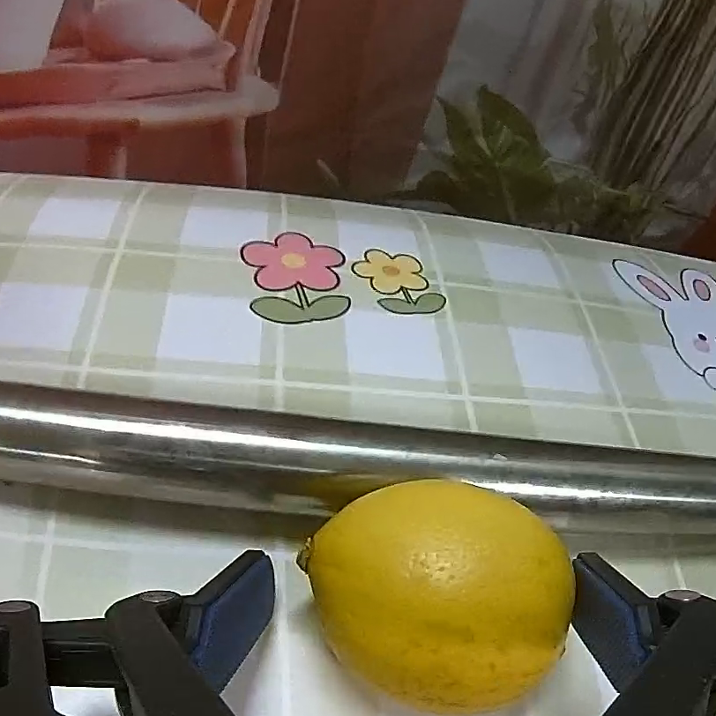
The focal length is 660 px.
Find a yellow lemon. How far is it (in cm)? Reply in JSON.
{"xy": [441, 594], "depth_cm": 12.8}
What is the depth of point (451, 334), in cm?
24.6
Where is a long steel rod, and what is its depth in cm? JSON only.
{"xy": [166, 436], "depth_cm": 15.7}
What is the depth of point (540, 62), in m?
0.422
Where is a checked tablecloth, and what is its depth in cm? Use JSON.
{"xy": [78, 272], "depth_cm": 21.7}
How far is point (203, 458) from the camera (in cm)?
15.9
